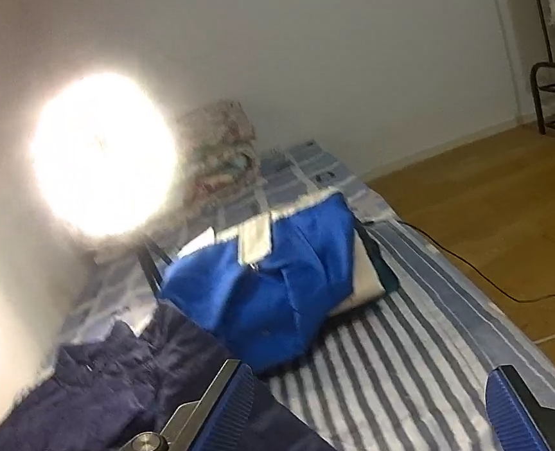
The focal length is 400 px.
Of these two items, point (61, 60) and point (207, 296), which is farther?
point (61, 60)

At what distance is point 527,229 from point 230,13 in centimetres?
149.0

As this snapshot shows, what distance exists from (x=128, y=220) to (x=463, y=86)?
1.702 m

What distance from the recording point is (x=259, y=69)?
1.695 m

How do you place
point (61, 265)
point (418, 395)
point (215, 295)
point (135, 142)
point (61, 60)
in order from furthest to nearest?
point (61, 60), point (61, 265), point (135, 142), point (215, 295), point (418, 395)

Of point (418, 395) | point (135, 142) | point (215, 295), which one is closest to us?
point (418, 395)

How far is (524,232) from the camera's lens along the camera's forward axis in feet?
3.484

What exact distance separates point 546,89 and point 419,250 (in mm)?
1547

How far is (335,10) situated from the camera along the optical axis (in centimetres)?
161.3

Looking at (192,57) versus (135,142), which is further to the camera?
(192,57)

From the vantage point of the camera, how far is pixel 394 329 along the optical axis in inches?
18.13

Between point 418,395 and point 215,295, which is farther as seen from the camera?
point 215,295

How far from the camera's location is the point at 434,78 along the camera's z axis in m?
1.753

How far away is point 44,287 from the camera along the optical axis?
3.648 ft

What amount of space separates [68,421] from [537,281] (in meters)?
1.113

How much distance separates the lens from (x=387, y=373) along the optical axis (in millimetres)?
405

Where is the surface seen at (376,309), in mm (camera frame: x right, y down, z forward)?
(131, 113, 508)

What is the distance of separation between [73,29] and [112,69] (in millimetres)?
305

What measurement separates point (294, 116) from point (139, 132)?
1083mm

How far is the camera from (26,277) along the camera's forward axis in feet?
3.406

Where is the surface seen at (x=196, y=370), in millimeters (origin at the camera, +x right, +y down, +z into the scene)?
(-105, 173, 458)

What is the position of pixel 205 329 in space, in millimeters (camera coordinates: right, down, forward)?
(-97, 133, 502)

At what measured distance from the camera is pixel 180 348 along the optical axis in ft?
1.597
